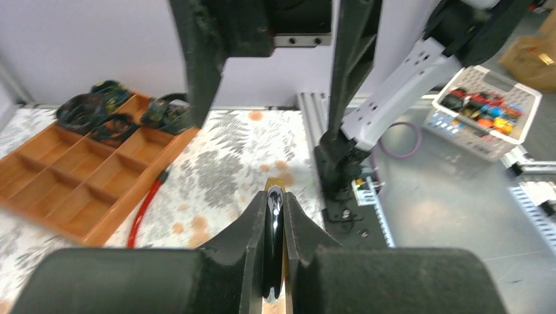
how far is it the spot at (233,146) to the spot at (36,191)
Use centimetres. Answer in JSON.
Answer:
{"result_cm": 38.6}
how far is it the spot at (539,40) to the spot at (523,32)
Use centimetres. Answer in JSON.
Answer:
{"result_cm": 79.6}
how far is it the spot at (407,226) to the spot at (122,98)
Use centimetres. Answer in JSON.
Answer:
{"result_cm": 70.2}
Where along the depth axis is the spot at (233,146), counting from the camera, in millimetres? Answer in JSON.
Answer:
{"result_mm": 671}
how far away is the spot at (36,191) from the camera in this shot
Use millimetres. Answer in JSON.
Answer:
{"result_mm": 521}
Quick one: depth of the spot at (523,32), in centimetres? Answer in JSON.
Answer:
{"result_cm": 318.2}
